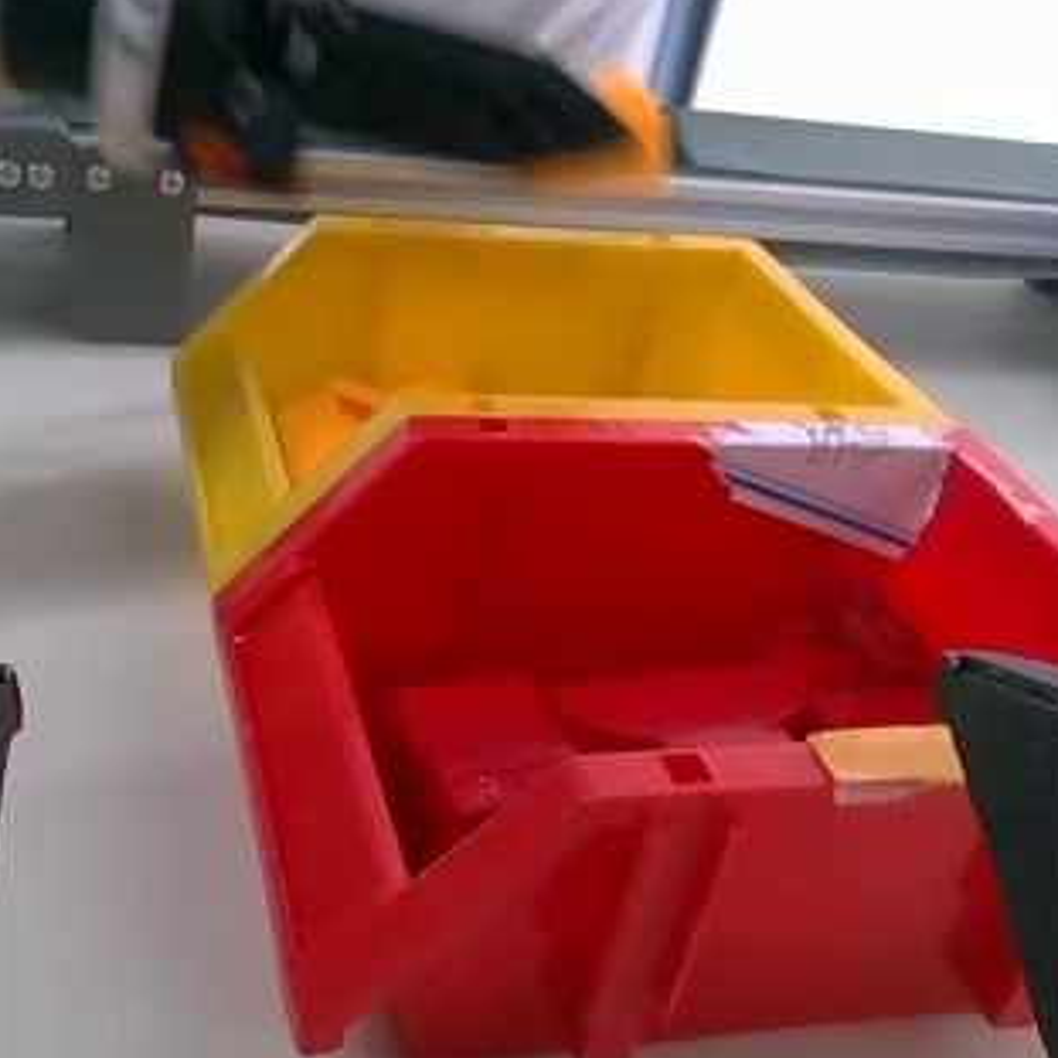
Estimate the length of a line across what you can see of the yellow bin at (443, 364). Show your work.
True size ≈ 17.7 cm
Endpoints: (184, 425), (794, 282)
Apparent size = √((794 − 184)² + (425 − 282)²) = 627 px
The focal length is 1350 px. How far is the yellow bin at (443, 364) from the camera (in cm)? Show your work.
Depth = focal length × true size / apparent size = 1350 × 17.7 / 627 = 38.1 cm
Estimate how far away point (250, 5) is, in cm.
28.9
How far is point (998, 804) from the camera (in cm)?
9.4
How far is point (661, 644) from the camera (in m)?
0.31
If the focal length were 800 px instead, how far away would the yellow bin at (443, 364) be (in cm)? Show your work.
Depth = focal length × true size / apparent size = 800 × 17.7 / 627 = 22.6 cm
